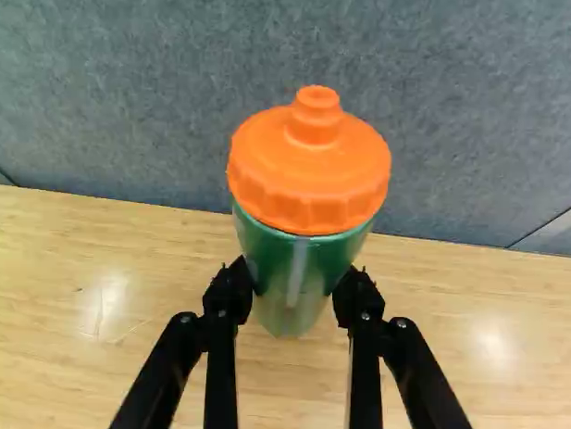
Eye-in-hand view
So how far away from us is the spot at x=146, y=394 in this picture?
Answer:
3.3 inches.
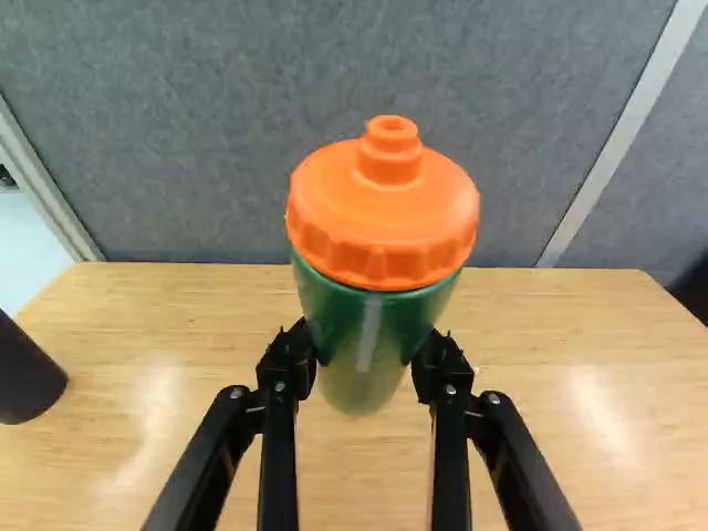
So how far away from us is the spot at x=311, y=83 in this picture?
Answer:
12.6 inches.
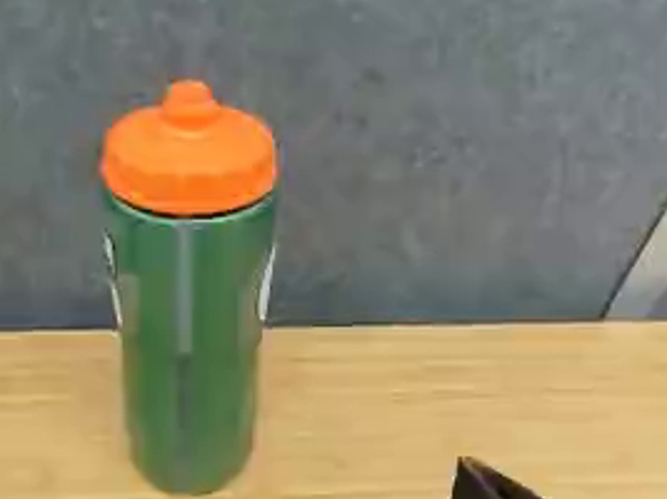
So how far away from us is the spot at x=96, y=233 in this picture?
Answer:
15.9 inches.
